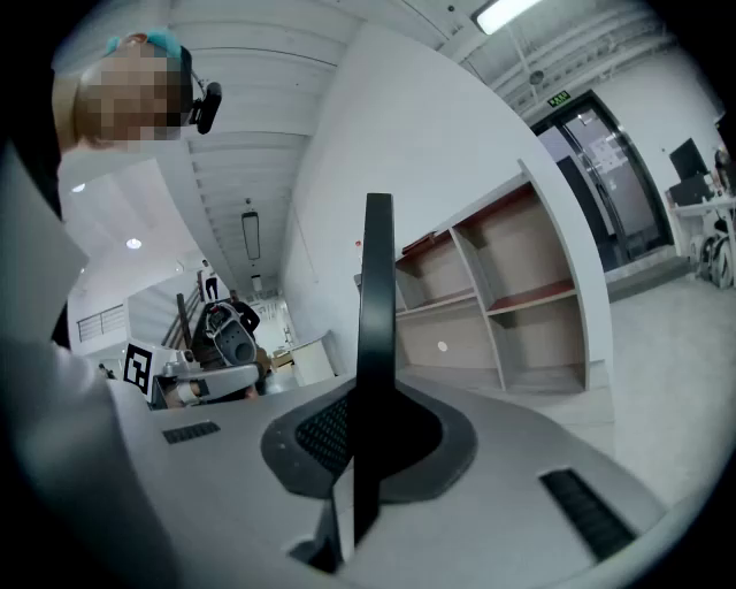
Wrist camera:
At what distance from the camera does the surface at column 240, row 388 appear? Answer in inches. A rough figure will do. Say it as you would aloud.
Six inches.
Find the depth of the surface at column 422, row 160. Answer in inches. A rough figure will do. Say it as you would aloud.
Twenty-three inches.
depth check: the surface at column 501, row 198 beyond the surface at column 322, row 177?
No.
